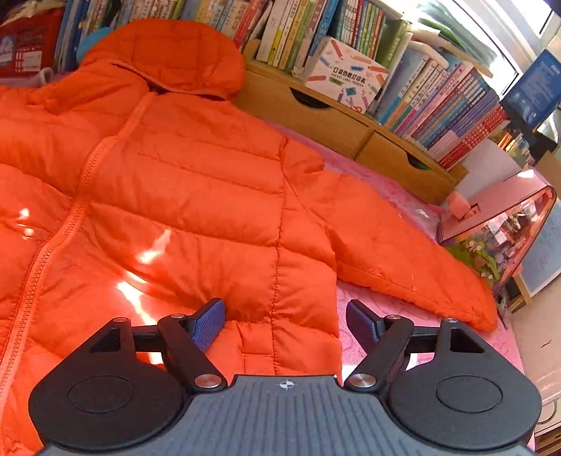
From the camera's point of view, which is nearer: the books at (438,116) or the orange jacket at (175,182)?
orange jacket

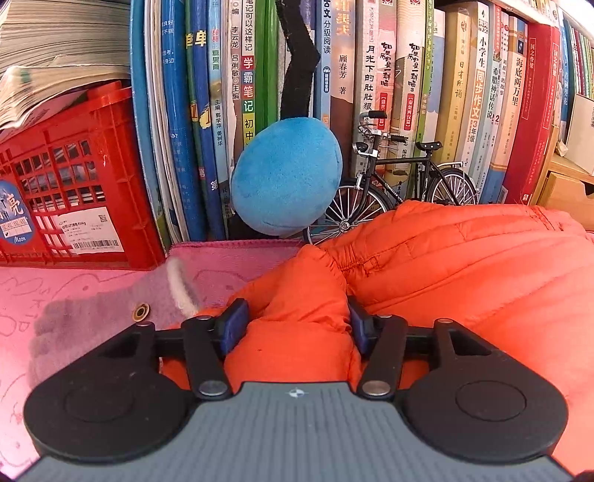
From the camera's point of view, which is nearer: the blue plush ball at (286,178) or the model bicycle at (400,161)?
blue plush ball

